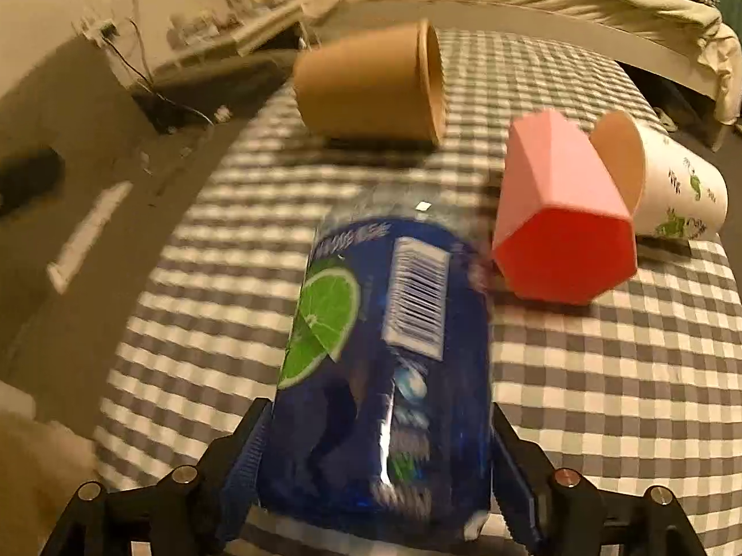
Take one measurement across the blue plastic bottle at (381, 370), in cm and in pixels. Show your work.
Physical span ≈ 6.0 cm
Edges: (284, 359), (490, 384)
Span in the image = √((490 - 284)² + (384 - 359)²) = 208 px
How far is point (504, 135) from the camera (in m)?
0.221
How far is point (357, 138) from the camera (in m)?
0.224
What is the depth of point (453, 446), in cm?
8.2
